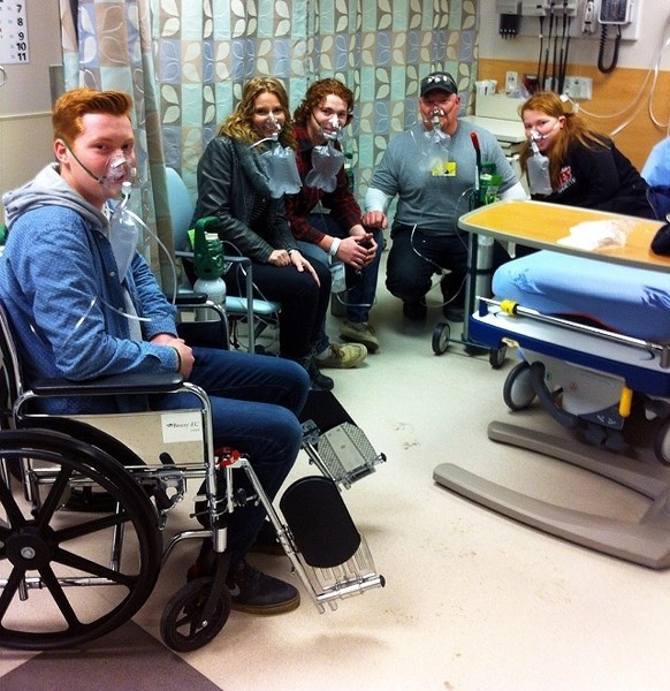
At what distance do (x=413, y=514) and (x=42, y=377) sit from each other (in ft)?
3.65

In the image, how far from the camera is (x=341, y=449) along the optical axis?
2.16 meters

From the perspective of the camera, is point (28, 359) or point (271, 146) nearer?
point (28, 359)

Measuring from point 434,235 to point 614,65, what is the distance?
4.51ft

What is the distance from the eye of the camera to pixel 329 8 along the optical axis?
3732 mm

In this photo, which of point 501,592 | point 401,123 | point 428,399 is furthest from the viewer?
point 401,123

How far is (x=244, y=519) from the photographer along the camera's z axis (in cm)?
194

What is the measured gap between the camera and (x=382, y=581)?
2.02 meters

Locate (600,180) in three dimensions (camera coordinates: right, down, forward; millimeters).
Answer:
(915, -569, 3088)

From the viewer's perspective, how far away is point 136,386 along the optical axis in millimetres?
1728

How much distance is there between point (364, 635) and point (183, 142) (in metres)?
1.97

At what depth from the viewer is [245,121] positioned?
3.03 metres

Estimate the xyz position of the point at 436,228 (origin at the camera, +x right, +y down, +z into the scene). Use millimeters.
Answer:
(406, -466, 3570)

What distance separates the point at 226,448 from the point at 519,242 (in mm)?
892

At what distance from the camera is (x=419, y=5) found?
4.16 m

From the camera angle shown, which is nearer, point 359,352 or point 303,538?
point 303,538

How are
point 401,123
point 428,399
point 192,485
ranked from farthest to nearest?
1. point 401,123
2. point 428,399
3. point 192,485

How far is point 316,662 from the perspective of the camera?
1.92 metres

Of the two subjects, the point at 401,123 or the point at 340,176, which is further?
the point at 401,123

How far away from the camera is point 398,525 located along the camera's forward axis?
7.93 ft

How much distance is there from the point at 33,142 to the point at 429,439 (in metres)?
1.61

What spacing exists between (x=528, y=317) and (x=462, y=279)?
113cm

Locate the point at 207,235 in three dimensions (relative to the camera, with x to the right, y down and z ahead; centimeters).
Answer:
(-40, -34, 281)
